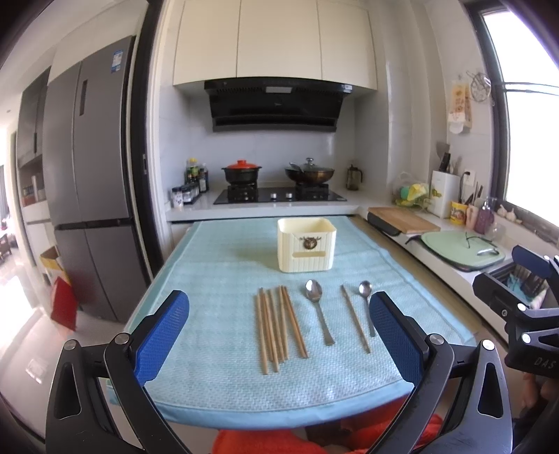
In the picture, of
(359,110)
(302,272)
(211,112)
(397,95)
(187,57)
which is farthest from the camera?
(359,110)

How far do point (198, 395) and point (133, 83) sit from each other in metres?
1.184

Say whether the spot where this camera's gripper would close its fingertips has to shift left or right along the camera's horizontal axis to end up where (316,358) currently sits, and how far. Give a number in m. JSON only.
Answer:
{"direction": "right", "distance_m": 0.068}

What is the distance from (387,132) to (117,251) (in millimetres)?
1700

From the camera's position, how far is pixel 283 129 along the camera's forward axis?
53.85 inches

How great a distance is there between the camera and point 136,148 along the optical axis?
2.600ft

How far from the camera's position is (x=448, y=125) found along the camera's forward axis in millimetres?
854

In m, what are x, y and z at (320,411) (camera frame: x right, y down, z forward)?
(0.065, 0.273, 0.238)

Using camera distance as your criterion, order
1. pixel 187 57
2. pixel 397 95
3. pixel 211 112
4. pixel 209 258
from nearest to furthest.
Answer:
pixel 209 258 → pixel 187 57 → pixel 397 95 → pixel 211 112

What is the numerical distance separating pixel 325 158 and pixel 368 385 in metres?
1.517

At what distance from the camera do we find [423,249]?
590mm

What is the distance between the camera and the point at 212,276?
58.6cm

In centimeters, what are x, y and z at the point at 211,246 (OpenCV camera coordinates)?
(-24.0, 5.6, 76.2)

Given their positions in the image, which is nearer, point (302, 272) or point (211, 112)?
point (302, 272)

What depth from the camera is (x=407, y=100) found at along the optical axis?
96.2 centimetres

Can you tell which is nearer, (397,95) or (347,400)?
(347,400)

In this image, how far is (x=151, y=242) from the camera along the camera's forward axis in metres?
0.968

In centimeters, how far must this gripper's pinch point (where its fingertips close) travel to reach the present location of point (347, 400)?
28.3

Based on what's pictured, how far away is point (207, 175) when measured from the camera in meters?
1.445

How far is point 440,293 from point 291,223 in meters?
0.508

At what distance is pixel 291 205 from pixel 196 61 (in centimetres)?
101.0

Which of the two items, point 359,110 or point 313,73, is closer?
point 313,73

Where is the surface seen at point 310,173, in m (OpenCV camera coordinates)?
(0.182, -0.325, 1.174)

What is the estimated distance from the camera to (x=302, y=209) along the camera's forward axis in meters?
1.060

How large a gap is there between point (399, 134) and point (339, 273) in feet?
3.240

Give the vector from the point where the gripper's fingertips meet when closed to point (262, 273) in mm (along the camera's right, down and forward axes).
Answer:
(-42, 85, 477)

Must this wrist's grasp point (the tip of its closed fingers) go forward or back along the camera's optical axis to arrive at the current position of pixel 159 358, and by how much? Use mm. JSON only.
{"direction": "back", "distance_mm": 59}
